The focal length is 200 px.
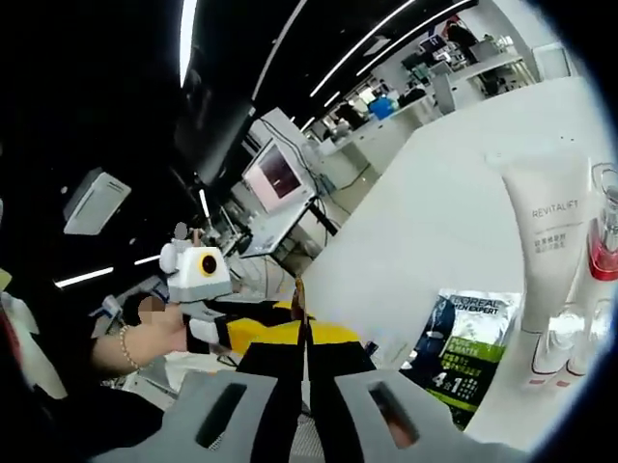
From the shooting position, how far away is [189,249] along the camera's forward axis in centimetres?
21.5

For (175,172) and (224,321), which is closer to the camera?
(224,321)

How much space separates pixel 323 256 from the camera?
0.59 metres

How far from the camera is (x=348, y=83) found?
14.289ft

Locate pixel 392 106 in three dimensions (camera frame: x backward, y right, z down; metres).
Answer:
(-2.073, 1.099, -1.608)

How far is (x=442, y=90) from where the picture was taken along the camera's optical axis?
1.24 meters

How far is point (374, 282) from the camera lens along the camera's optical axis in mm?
355

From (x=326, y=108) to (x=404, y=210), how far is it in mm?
5363

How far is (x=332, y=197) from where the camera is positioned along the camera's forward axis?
154.95 inches

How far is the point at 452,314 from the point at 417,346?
2.26 inches

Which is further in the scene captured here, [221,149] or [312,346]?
[221,149]

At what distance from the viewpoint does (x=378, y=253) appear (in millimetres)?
414

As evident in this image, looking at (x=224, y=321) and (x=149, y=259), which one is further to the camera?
(x=149, y=259)

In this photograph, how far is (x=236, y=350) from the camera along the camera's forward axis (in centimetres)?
13.8

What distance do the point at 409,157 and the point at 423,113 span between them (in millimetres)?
2168

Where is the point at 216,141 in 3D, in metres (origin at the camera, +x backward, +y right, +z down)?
(-0.635, -0.322, -0.330)

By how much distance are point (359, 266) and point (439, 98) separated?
205.1 cm

